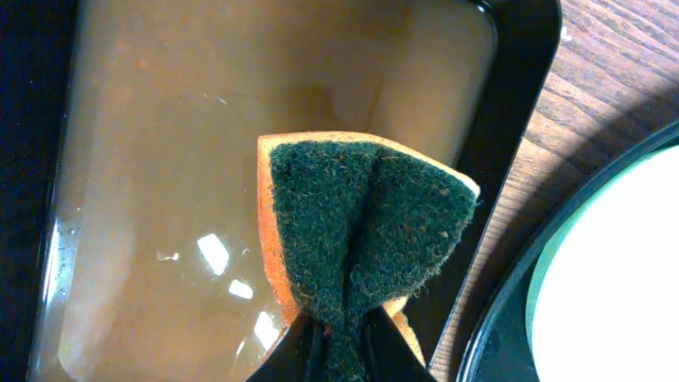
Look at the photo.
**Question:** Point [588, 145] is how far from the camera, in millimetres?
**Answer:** 185 millimetres.

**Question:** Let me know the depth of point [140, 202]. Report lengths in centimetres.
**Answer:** 15.9 centimetres.

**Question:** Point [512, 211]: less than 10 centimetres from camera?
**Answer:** No.

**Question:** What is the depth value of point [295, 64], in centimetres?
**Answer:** 15.3 centimetres.

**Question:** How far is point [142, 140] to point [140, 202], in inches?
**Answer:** 1.1 inches.

